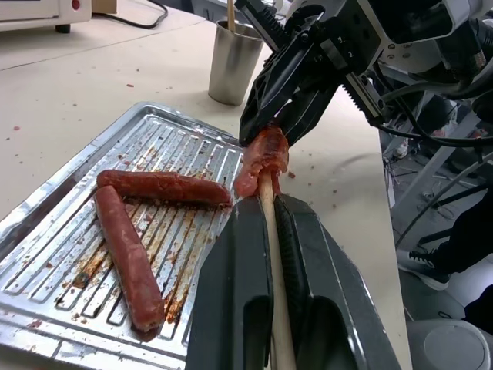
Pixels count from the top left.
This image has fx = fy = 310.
- Does the wooden skewer at <285, 346> sit sideways between the sausage at <127, 250> and the image's right edge?
= yes
- Pushing the sausage at <127, 250> from its left side in the image, would it travel toward the middle or the edge of the photo?
= the middle
